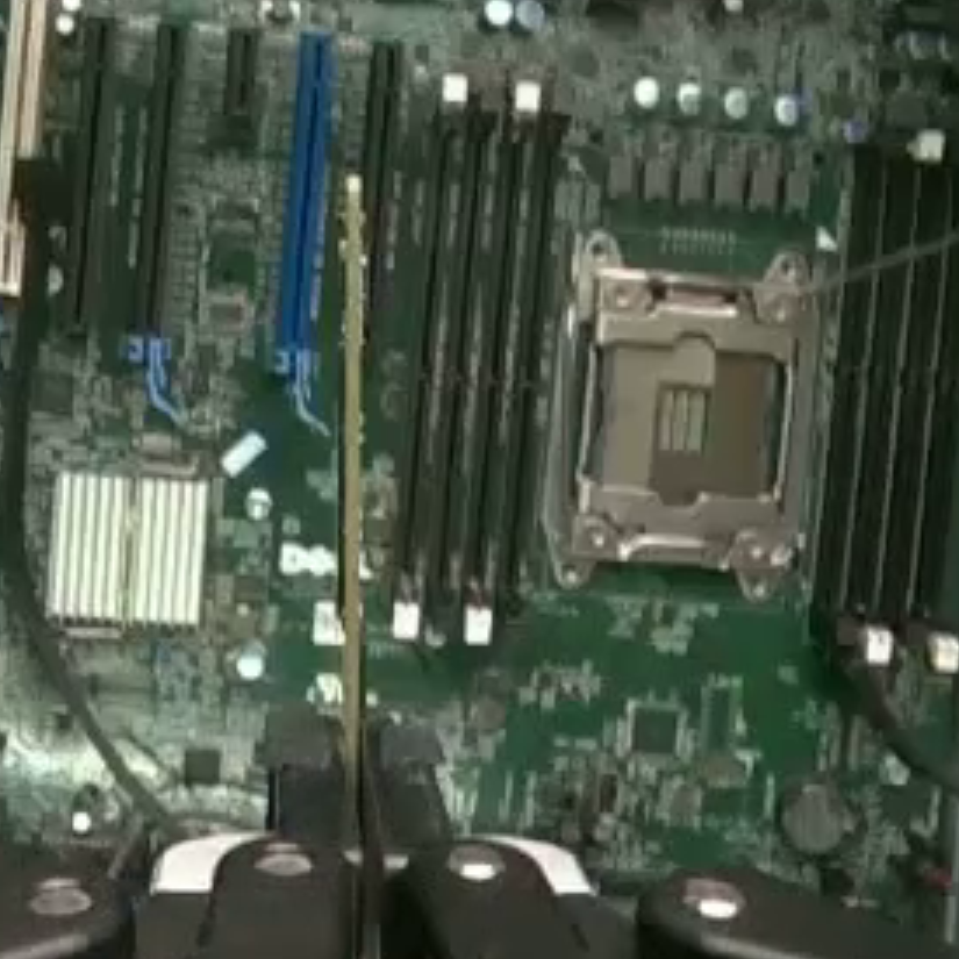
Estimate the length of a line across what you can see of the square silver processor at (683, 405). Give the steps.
Physical span ≈ 8.4 cm
Opposite edges: (668, 562), (696, 278)
Span in pixels = √((696 − 668)² + (562 − 278)²) = 285 px
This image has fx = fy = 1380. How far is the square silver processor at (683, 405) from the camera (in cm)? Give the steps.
Distance from the camera = focal length × physical span / span in pixels = 1380 × 8.4 / 285 = 40.7 cm
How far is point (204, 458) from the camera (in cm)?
40.2
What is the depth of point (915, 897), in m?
0.41
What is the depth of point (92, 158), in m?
0.40
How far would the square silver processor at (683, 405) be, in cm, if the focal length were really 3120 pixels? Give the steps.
Distance from the camera = focal length × physical span / span in pixels = 3120 × 8.4 / 285 = 92.0 cm
